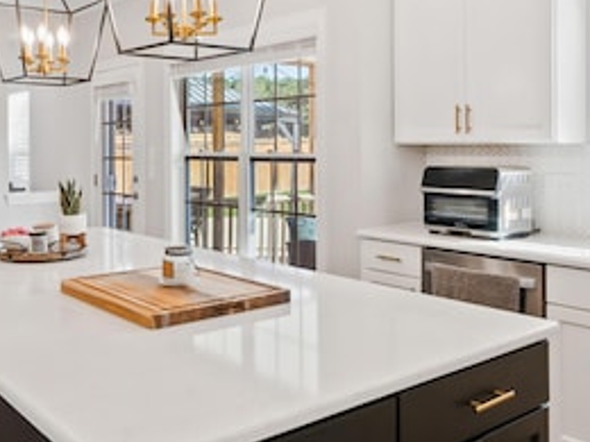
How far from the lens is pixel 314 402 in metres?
1.28

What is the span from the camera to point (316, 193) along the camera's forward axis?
158 inches

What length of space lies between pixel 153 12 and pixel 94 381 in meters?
0.96

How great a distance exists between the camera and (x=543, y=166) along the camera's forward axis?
3.52 meters

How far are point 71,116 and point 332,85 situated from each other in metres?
3.47

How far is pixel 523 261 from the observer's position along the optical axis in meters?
2.99

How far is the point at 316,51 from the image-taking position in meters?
3.87

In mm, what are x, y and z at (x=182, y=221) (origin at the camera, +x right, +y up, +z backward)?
(-839, 11, -5131)

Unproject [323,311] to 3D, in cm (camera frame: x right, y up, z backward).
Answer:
(7, -23, -193)

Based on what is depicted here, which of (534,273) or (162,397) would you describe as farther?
(534,273)

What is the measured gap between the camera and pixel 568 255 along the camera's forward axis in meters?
2.89

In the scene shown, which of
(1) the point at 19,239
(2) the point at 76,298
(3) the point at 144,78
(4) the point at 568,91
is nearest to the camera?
(2) the point at 76,298

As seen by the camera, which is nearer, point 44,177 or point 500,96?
point 500,96

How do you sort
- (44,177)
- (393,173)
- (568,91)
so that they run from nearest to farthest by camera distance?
(568,91) < (393,173) < (44,177)

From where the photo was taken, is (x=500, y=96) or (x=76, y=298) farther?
(x=500, y=96)

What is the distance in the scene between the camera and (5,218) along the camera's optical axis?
598cm

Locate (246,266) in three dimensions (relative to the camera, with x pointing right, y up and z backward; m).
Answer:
(-0.18, -0.15, -2.53)

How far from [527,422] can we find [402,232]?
6.03 feet

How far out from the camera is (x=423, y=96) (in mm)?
3656

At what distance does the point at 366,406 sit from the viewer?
1382 millimetres

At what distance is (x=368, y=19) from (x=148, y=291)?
224 centimetres

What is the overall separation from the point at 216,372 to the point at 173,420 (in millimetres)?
247

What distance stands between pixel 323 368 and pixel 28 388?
0.57m
